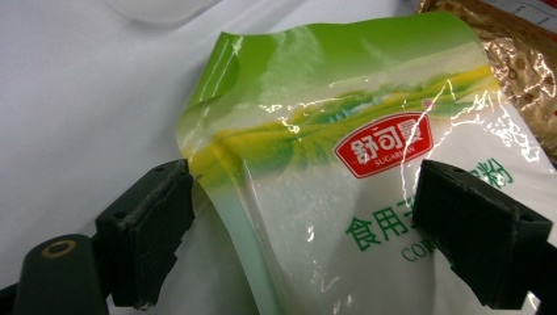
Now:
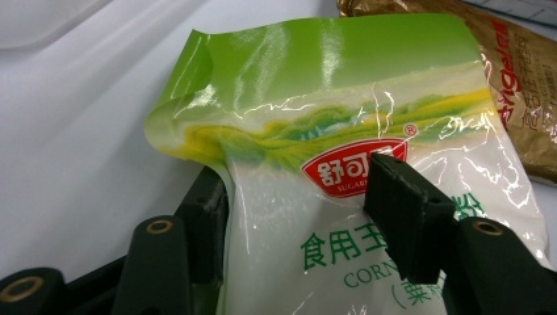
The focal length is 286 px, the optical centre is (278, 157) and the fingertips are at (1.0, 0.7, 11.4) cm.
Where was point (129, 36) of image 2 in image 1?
[243, 24]
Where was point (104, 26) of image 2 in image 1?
[223, 15]
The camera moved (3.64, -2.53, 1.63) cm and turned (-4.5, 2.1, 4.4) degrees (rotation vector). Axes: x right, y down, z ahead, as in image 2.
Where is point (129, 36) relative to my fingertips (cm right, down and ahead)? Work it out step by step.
In image 1: (243, 24)
Lens distortion: small
Without the rotation = (243, 24) rotated by (4.5, -2.1, -4.4) degrees = (219, -2)
Parallax in x = 219 − 129 = 90 px
Pixels from centre = 219 − 278 = -59 px
Depth = (focal length × move right − pixels from centre × move ahead) / parallax = (286 × 3.64 − (-59) × 1.63) / 90 = (1041.04 − (-96.17)) / 90 = 1137.21 / 90 = 12.6 cm
Right of the camera ≈ -6.6 cm
Down from the camera ≈ -5.5 cm
From the fingertips = (right, down, depth) − fingertips = (-6.6, -5.5, 12.6) − (1.0, 0.7, 11.4) = (-7.6, -6.2, 1.2) cm
Would closing now pinch that exact spot? no
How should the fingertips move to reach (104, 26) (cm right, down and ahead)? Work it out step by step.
In image 1: (223, 15)
Lens distortion: small
Without the rotation = (223, 15) rotated by (4.5, -2.1, -4.4) degrees = (197, -10)
Parallax in x = 197 − 104 = 93 px
Pixels from centre = 197 − 278 = -81 px
Depth = (focal length × move right − pixels from centre × move ahead) / parallax = (286 × 3.64 − (-81) × 1.63) / 93 = (1041.04 − (-132.03)) / 93 = 1173.07 / 93 = 12.6 cm
Right of the camera = (x − centre x) × depth / focal length = (104 − 278) × 12.6 / 286 = -7.7 cm
Down from the camera = (y − centre y) × depth / focal length = (26 − 157) × 12.6 / 286 = -5.8 cm
From the fingertips = (right, down, depth) − fingertips = (-7.7, -5.8, 12.6) − (1.0, 0.7, 11.4) = (-8.7, -6.5, 1.2) cm
Would closing now pinch that exact spot? no
